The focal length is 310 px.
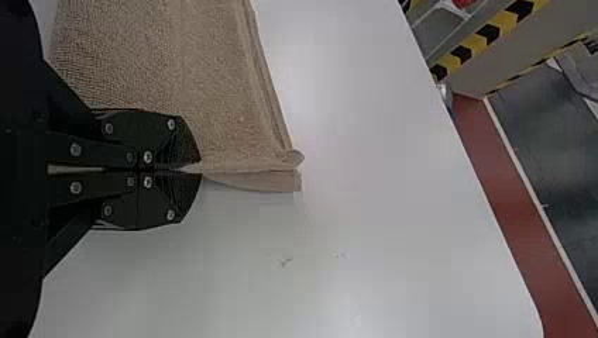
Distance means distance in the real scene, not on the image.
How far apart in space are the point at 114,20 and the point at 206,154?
128 mm

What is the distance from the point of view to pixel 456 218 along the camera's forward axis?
1.186 feet

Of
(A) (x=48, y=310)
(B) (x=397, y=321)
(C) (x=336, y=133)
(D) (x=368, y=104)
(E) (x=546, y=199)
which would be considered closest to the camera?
(A) (x=48, y=310)

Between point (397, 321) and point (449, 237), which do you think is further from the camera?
point (449, 237)

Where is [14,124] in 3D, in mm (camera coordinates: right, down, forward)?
(-92, -14, 96)

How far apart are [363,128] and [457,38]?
2.15 m

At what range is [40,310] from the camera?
0.15 meters

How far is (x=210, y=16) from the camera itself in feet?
0.93

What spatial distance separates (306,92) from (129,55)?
0.16m

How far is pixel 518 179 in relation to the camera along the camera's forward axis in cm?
243.8

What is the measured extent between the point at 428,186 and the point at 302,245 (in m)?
0.19

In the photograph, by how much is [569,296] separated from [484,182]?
927mm

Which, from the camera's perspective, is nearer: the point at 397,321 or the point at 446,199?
the point at 397,321

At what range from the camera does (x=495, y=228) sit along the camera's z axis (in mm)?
396

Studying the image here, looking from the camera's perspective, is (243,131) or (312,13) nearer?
(243,131)

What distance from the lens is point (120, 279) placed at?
17.3cm

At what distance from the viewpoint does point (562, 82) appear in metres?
4.68

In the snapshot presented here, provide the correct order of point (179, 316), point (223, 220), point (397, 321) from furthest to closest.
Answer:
point (397, 321), point (223, 220), point (179, 316)

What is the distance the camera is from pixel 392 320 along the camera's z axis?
257 millimetres

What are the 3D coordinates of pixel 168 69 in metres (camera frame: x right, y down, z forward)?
(-0.106, -0.077, 0.240)

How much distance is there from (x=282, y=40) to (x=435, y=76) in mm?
2238

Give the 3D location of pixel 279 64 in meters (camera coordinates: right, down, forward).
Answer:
(-0.025, -0.108, 0.318)

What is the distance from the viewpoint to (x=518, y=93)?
338.9 cm
